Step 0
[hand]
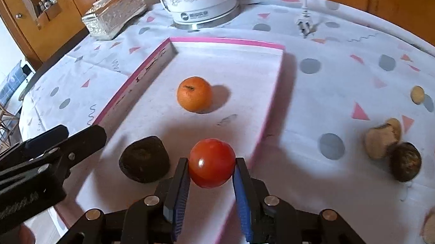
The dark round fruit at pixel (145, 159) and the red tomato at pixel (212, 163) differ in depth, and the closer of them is the red tomato.
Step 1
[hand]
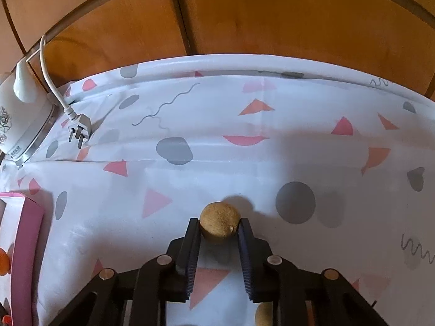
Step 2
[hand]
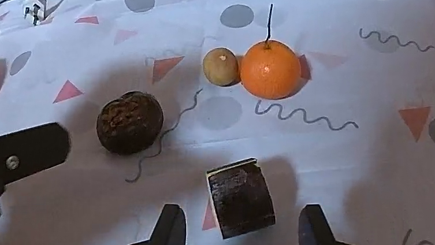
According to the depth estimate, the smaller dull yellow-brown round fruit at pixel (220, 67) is 24.6 cm from the camera.
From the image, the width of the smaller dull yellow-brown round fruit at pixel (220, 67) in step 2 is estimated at 2.5 cm.
